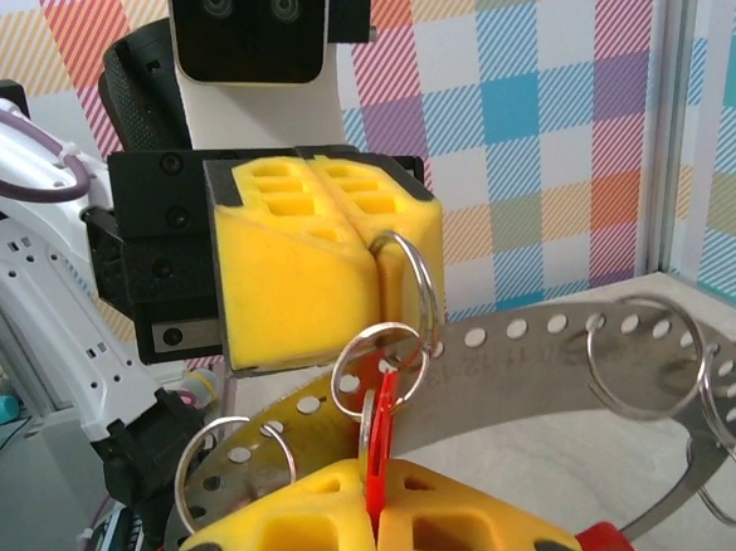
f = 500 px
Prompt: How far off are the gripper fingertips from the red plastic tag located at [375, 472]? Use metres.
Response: The gap from the gripper tips to the red plastic tag located at [375, 472] is around 0.019 m.

